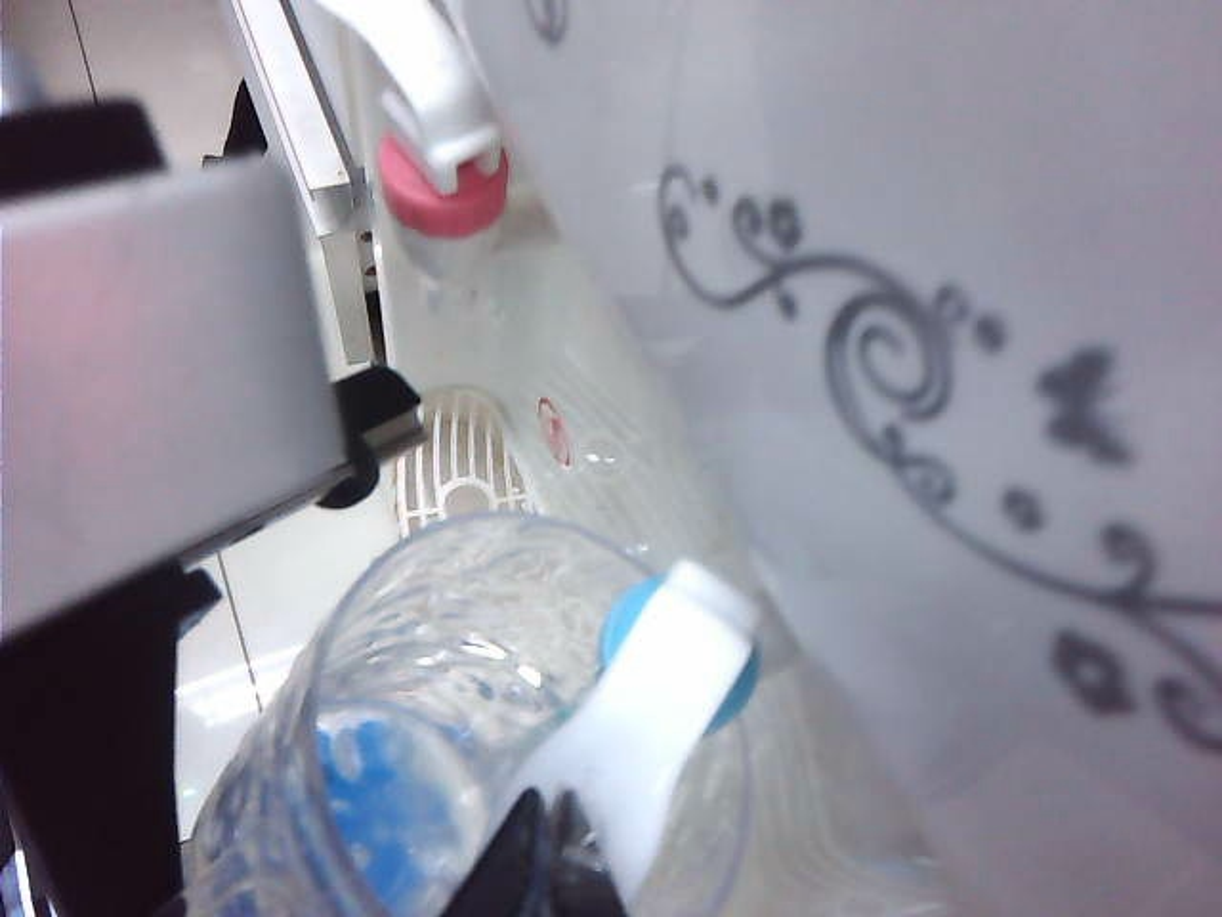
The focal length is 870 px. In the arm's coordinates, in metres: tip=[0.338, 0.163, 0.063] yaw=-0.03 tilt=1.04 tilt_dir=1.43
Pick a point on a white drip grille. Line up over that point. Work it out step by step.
White drip grille: at (455, 461)
Spot straight below the gripper: (536, 799)
Gap right in the picture: about -0.025 m
Gap up in the picture: about 0.153 m
Picture right, in the arm's axes = (cos(yaw), sin(yaw)) = (cos(-0.03), sin(-0.03)) = (1.000, -0.030)
Picture up, in the arm's axes = (-sin(yaw), cos(yaw)) = (0.030, 1.000)
Move = gap right * picture right + gap up * picture up = -0.025 * (1.000, -0.030) + 0.153 * (0.030, 1.000) = (-0.020, 0.154) m
New position = tip + move = (0.338, 0.163) + (-0.020, 0.154) = (0.318, 0.317) m
Distance to move = sqrt((-0.020)^2 + 0.154^2) = 0.155 m
Lined up before moving (within 0.02 m)? 0.155 >= 0.02, so no
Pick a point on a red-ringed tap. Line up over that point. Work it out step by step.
Red-ringed tap: at (438, 199)
Spot straight below the gripper: (536, 799)
Gap right in the picture: about -0.024 m
Gap up in the picture: about 0.108 m
Picture right, in the arm's axes = (cos(yaw), sin(yaw)) = (cos(-0.03), sin(-0.03)) = (1.000, -0.030)
Picture up, in the arm's axes = (-sin(yaw), cos(yaw)) = (0.030, 1.000)
Move = gap right * picture right + gap up * picture up = -0.024 * (1.000, -0.030) + 0.108 * (0.030, 1.000) = (-0.021, 0.109) m
New position = tip + move = (0.338, 0.163) + (-0.021, 0.109) = (0.317, 0.272) m
Distance to move = sqrt((-0.021)^2 + 0.109^2) = 0.111 m
Lined up before moving (within 0.02 m)? 0.111 >= 0.02, so no
